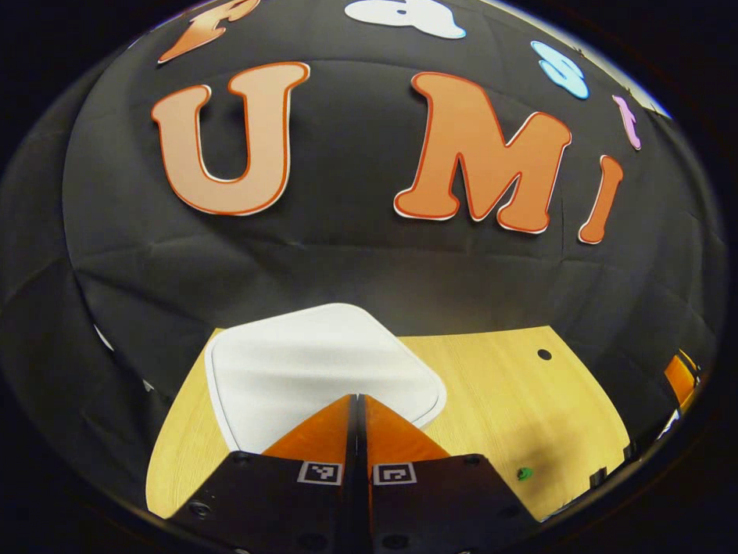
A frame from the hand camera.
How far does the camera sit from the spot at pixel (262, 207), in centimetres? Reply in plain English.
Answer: Along the camera's viewing axis, the spot at pixel (262, 207) is 40.3 cm out.
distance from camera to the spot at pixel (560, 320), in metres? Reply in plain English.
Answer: The camera sees the spot at pixel (560, 320) at a depth of 0.733 m.
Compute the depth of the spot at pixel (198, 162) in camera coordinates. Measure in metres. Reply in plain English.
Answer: The estimated depth of the spot at pixel (198, 162) from the camera is 0.334 m.
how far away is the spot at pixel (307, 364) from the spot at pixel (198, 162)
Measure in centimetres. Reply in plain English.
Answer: From the spot at pixel (198, 162) to the spot at pixel (307, 364) it is 43.2 cm.
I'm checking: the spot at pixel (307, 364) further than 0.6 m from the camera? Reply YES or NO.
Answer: NO
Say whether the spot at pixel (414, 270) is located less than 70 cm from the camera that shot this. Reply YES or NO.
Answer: YES
